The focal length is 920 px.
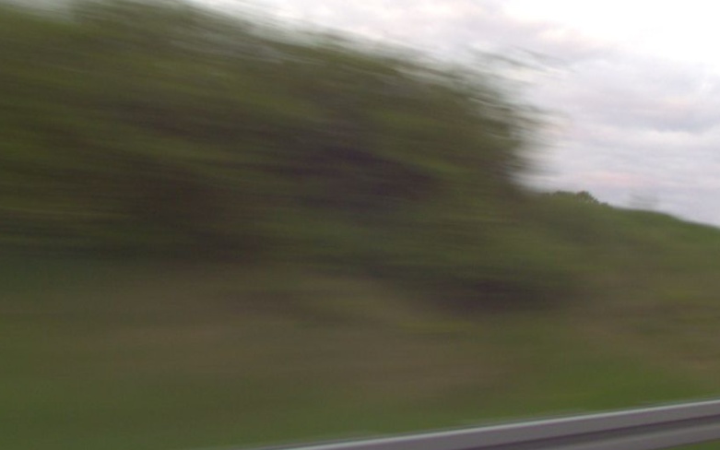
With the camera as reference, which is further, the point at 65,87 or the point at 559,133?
the point at 559,133

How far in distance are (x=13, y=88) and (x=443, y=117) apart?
6.72 m

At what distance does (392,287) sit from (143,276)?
11.8ft

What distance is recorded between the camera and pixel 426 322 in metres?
11.7

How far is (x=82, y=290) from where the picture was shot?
9.27 metres

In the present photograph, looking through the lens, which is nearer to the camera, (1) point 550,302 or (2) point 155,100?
(2) point 155,100

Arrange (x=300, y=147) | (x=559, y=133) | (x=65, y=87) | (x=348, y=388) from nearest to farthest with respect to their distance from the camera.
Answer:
(x=348, y=388)
(x=65, y=87)
(x=300, y=147)
(x=559, y=133)

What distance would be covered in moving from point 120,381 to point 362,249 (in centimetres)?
531

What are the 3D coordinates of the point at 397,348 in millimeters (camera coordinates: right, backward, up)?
(452, -10813, -1408)

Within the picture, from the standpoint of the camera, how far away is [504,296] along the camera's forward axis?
13.3 metres

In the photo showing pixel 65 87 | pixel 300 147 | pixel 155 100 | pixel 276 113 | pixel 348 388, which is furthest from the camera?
pixel 300 147

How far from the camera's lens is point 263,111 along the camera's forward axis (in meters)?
12.4

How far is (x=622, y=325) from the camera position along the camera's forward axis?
14203mm

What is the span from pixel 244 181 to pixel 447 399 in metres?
3.37

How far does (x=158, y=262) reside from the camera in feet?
33.6

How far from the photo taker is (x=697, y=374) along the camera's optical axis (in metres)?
11.9

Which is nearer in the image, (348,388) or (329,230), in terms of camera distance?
(348,388)

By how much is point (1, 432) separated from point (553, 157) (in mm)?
11469

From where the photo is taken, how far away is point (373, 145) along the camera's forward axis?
43.3 ft

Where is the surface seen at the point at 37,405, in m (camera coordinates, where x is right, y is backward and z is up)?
(-2.53, -7.22, -1.36)

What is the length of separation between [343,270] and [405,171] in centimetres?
207

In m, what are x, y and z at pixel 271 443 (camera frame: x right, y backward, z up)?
(-0.66, -6.73, -1.56)

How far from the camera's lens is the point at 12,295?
8902 mm
